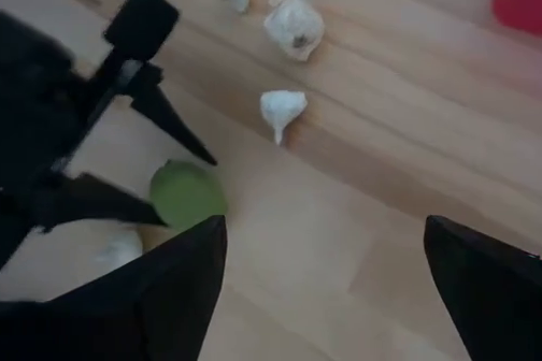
**Question:** How far away along the pointing direction is the green fruit near (187, 195) from the gripper fingertips?
**Answer:** 132 mm.

**Question:** Where do I need to move, side to side and up and down, to be pointing at the garlic bulb near (283, 103)?
**Answer:** 20 mm to the left; 13 mm up.

**Question:** The garlic bulb near (283, 103) — depth?
**Answer:** 242 mm.

**Question:** What's the lateral misalignment of the green fruit near (187, 195) relative to the jaws?
**Answer:** 89 mm to the left.

